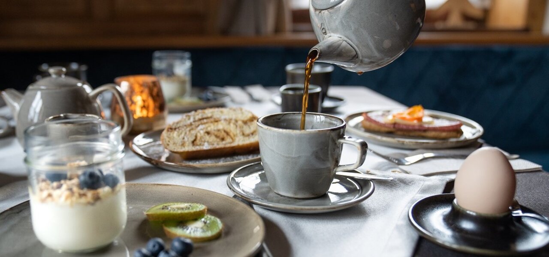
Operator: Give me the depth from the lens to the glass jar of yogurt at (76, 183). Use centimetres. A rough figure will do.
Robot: 63 centimetres
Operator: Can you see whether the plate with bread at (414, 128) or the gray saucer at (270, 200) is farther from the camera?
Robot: the plate with bread
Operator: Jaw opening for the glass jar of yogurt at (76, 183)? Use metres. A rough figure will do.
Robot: 0.08 metres
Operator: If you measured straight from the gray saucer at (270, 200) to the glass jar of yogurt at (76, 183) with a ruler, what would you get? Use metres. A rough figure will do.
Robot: 0.19 metres
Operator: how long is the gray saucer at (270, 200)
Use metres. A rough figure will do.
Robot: 0.15 metres
